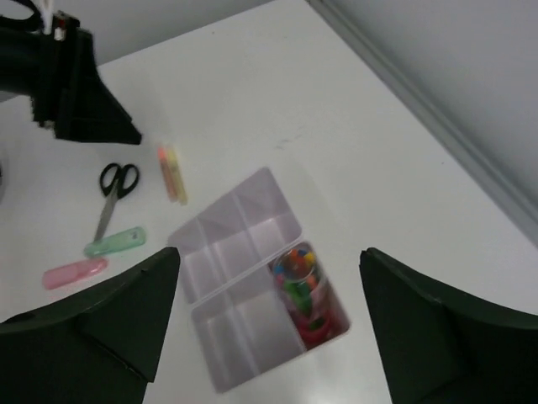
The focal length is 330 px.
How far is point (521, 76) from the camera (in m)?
0.44
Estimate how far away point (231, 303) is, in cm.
41.3
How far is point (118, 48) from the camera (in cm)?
73.9
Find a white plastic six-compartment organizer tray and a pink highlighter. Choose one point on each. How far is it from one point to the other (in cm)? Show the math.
White plastic six-compartment organizer tray: at (229, 246), depth: about 47.0 cm
Pink highlighter: at (59, 277), depth: about 45.4 cm
Offset across the image: about 23.8 cm
Depth offset = 47.0 - 45.4 = 1.6 cm
Distance = sqrt(offset across the image^2 + depth offset^2) = sqrt(23.8^2 + 1.6^2) = 23.9 cm
